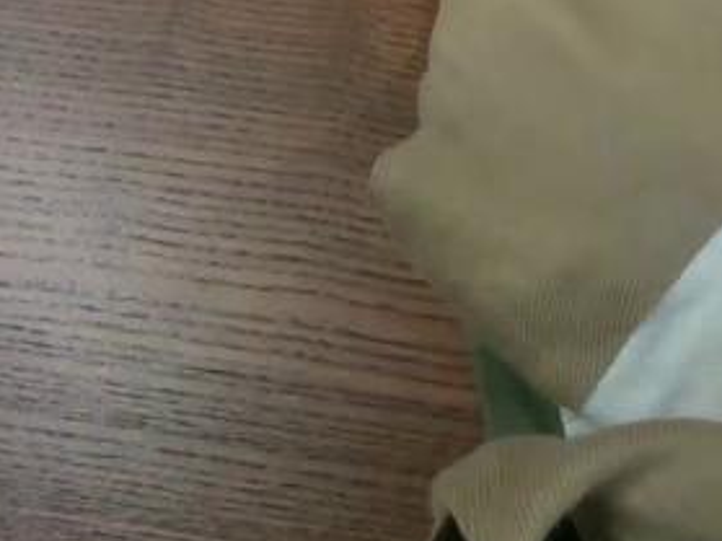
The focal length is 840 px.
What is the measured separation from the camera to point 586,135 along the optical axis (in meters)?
0.159

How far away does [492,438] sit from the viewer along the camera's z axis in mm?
152

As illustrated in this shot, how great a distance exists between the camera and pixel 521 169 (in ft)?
0.526

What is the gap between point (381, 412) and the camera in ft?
0.519

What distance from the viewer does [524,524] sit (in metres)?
0.085

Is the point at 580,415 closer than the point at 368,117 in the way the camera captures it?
Yes

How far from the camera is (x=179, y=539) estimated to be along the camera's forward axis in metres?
0.159

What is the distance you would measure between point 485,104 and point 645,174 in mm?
35

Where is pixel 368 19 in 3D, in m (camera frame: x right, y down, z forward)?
(0.002, -0.053, 0.179)

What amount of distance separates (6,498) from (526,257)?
4.09 inches

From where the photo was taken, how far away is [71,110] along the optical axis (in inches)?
7.25

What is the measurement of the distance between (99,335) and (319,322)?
4.2 cm

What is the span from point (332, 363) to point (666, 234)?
68 millimetres

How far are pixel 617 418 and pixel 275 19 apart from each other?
0.108 m

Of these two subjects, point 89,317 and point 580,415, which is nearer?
point 580,415

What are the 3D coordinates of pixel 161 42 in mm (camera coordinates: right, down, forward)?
(-40, -48, 185)

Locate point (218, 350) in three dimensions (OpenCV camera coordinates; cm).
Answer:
(-2.6, 1.5, 16.6)

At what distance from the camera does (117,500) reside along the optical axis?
0.533 ft

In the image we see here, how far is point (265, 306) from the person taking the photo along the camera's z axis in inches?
6.57

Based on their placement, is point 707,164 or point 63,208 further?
point 63,208

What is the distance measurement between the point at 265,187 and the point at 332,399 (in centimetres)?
4.5
